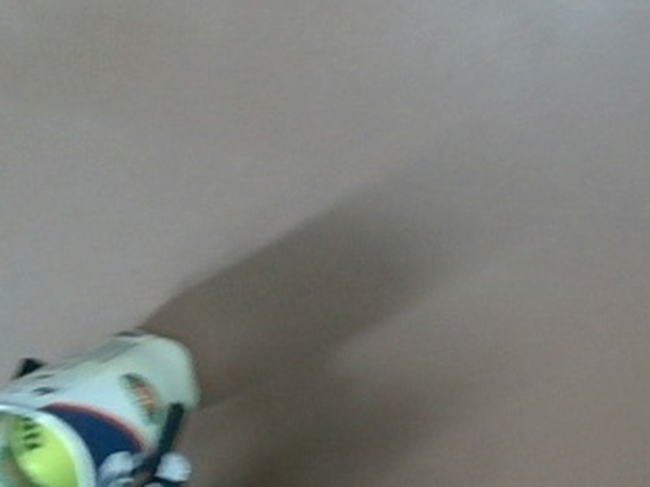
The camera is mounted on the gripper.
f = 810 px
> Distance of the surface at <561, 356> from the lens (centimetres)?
about 52.1 centimeters
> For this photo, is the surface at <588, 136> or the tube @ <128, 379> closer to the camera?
the tube @ <128, 379>
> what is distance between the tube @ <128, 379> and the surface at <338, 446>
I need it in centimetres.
about 17.7 centimeters
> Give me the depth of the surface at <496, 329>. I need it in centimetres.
about 52.3 centimeters
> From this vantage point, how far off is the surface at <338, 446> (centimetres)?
about 54.4 centimeters
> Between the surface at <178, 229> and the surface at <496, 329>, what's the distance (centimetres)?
about 21.5 centimeters
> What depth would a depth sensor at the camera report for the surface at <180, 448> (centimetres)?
about 55.6 centimeters
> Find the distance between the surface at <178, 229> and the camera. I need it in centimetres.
about 53.5 centimeters
